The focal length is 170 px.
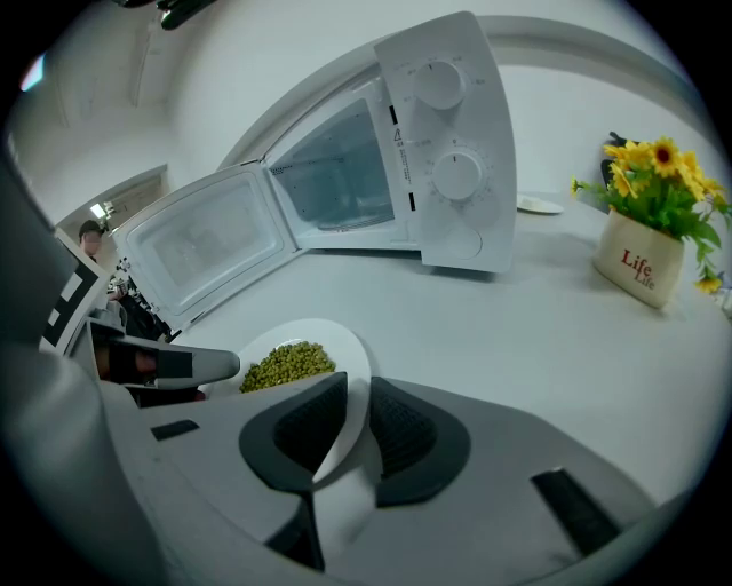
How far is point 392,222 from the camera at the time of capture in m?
0.273

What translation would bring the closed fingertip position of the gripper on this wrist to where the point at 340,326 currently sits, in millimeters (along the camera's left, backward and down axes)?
(13, -38, -22)

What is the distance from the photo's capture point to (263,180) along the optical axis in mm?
319

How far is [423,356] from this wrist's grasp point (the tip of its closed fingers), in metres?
0.062

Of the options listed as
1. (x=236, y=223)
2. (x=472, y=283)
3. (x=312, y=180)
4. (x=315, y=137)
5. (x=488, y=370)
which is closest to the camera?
(x=488, y=370)

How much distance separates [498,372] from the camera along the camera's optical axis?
0.332ft

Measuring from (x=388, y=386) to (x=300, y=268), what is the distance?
0.325 m

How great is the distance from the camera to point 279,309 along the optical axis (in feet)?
0.818

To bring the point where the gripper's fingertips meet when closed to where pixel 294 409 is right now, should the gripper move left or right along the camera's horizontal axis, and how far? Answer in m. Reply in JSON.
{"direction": "left", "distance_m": 0.023}

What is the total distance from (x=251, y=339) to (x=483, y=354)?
0.872 ft

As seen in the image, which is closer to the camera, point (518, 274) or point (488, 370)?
point (488, 370)

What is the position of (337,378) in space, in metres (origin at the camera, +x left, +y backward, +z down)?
(0.016, -0.099, 0.054)

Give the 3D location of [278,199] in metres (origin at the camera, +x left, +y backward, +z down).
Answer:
(0.201, -0.357, -0.216)

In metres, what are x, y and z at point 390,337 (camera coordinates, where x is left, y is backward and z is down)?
(-0.025, -0.159, 0.044)

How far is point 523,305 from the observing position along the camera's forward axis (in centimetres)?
13.5

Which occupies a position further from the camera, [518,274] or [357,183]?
[357,183]

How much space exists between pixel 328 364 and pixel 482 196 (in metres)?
0.189

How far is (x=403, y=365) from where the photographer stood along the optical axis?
13.2cm

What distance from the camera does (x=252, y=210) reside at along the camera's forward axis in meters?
0.330

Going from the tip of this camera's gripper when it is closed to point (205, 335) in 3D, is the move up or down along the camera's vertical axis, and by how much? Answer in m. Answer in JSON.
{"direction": "down", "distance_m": 0.029}

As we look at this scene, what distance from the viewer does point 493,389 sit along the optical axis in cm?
9.4

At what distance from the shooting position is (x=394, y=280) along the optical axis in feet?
0.749

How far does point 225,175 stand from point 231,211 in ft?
0.253

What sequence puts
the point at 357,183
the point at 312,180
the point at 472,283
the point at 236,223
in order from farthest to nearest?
the point at 357,183 > the point at 312,180 > the point at 236,223 > the point at 472,283

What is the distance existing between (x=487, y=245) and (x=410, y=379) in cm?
13.9

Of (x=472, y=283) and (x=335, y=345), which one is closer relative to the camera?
(x=335, y=345)

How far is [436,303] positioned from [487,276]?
0.078m
